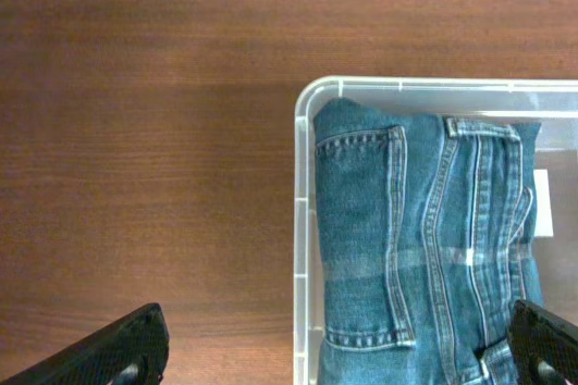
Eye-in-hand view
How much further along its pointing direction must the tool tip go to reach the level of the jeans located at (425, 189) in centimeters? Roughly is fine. 17
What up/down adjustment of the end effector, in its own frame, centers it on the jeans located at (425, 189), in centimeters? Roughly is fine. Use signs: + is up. -4
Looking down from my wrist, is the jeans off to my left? no
